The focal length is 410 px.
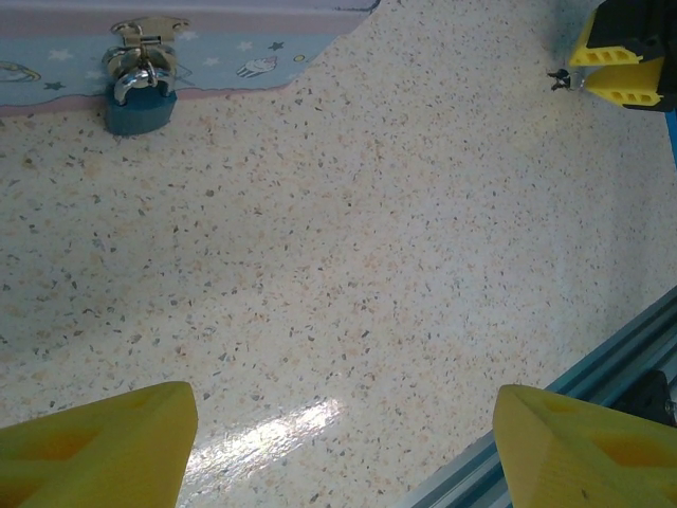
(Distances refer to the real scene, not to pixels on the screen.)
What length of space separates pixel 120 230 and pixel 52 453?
0.116 metres

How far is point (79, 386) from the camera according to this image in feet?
0.514

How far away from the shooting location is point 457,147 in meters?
0.281

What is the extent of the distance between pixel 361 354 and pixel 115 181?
0.480 ft

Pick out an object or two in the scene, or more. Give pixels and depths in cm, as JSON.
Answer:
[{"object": "padlock", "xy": [140, 101], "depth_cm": 15.2}, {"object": "pale blue cartoon-printed tin", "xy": [53, 65], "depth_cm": 12.6}]

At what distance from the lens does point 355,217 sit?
23.2 centimetres

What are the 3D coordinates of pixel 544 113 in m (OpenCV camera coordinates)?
(0.172, -0.116, 0.341)

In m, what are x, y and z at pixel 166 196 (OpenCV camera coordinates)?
(-0.075, -0.025, 0.179)

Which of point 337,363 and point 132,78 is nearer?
point 132,78

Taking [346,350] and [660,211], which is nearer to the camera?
[346,350]

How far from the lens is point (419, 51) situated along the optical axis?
0.882 ft

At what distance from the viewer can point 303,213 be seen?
214 mm

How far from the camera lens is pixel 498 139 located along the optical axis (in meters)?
0.305

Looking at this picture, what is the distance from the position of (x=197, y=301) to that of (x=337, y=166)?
103 millimetres

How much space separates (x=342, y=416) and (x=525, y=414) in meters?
0.153

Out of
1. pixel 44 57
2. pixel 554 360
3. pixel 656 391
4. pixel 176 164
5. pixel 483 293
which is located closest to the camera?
pixel 44 57

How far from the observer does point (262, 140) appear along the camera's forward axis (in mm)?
205

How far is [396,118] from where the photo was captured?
254mm
